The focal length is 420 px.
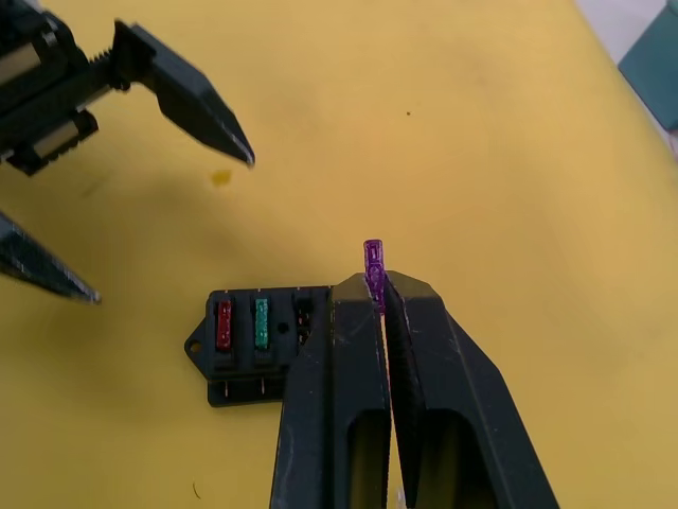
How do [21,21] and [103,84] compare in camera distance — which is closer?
[21,21]

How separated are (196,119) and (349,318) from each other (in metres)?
0.13

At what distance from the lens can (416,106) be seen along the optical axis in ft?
0.95

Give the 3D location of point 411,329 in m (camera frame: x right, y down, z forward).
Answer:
(0.012, 0.014, 0.072)

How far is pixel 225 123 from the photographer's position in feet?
0.54

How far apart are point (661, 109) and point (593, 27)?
10.4 centimetres

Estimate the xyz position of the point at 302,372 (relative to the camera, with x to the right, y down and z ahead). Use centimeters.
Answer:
(-0.6, 2.0, 6.7)

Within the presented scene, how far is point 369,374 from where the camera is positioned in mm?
63

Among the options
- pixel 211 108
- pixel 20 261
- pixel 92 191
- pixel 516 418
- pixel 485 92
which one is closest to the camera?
pixel 516 418

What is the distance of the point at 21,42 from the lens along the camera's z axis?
0.14 metres

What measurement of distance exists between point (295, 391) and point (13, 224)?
0.398ft

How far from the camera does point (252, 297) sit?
0.18 metres

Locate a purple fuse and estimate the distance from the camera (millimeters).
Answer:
(372, 261), 102 millimeters

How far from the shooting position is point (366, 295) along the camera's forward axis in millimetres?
81

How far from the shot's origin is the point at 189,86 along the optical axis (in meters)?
0.16

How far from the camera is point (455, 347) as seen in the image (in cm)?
6.9

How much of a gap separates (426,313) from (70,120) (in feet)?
0.57

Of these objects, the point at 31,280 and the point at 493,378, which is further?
the point at 31,280
